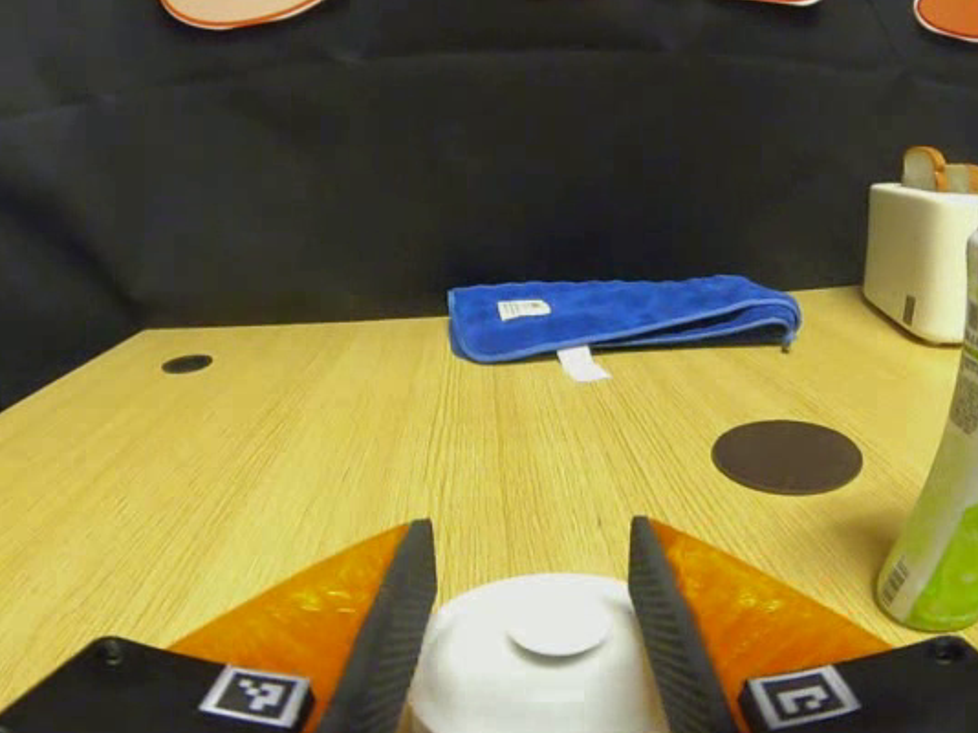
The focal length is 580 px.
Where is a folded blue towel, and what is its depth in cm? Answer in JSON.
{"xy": [623, 316], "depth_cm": 57.1}
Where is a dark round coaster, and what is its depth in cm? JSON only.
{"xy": [786, 459], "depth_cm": 32.6}
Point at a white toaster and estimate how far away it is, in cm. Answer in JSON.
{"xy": [918, 257], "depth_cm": 46.9}
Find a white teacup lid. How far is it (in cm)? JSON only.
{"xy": [539, 686], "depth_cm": 10.9}
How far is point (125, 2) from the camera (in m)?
0.50
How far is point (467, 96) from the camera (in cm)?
58.9
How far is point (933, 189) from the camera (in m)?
0.46
